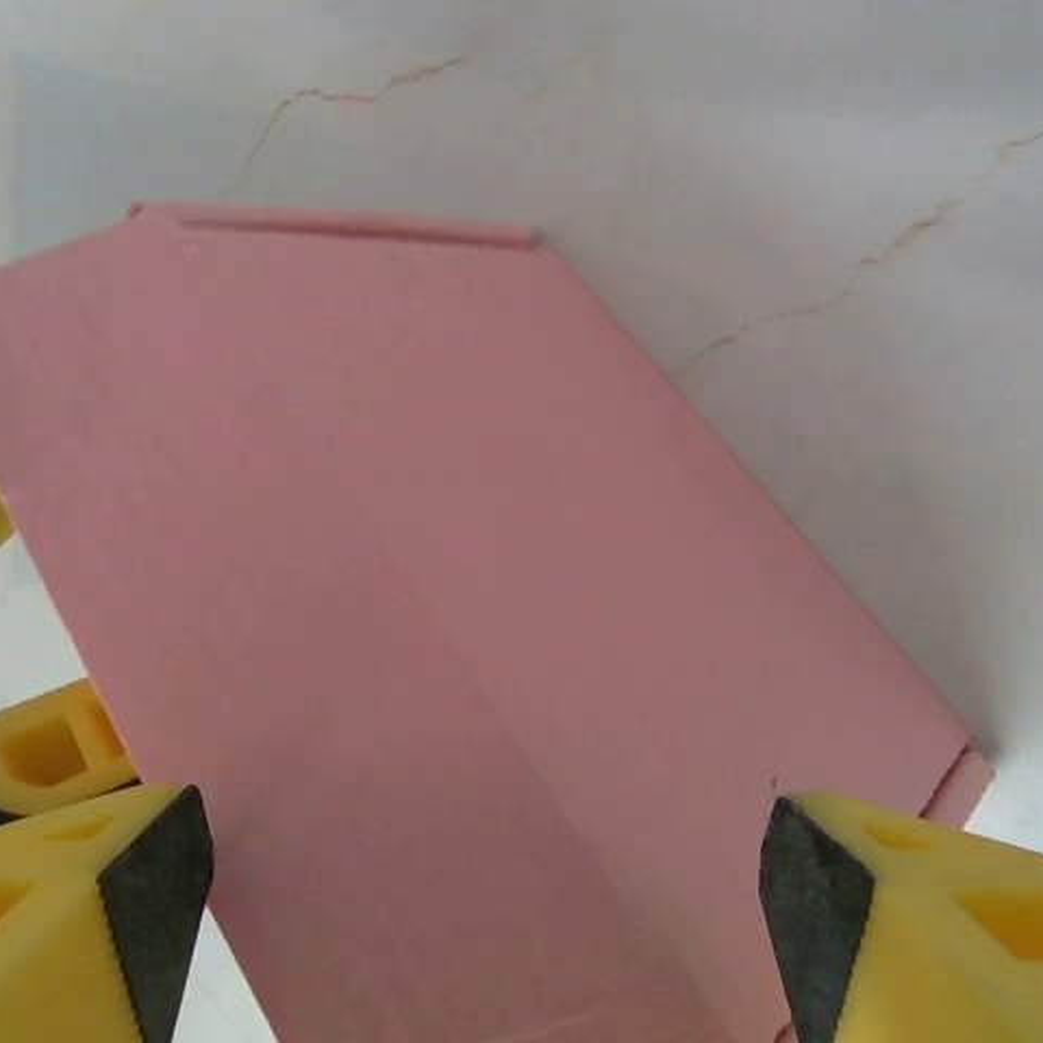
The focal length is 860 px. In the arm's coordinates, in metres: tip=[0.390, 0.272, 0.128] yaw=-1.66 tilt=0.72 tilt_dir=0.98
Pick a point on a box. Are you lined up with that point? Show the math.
Box: at (435, 652)
Going straight down, the gripper lands at: (641, 726)
Error right in the image ≈ -0.020 m
Error up in the image ≈ 0.012 m
Image right, in the arm's axes = (cos(yaw), sin(yaw)) = (cos(-1.66), sin(-1.66)) = (-0.089, -0.996)
Image up, in the arm's axes = (-sin(yaw), cos(yaw)) = (0.996, -0.089)
Move = error right · image right + error up · image up = -0.020 · (-0.089, -0.996) + 0.012 · (0.996, -0.089) = (0.014, 0.019) m
Goal = tip + move = (0.390, 0.272) + (0.014, 0.019) = (0.404, 0.291) m
Distance to move = √(0.014² + 0.019²) = 0.024 m
Lined up (within 0.02 m)? 0.024 ≥ 0.02, so no
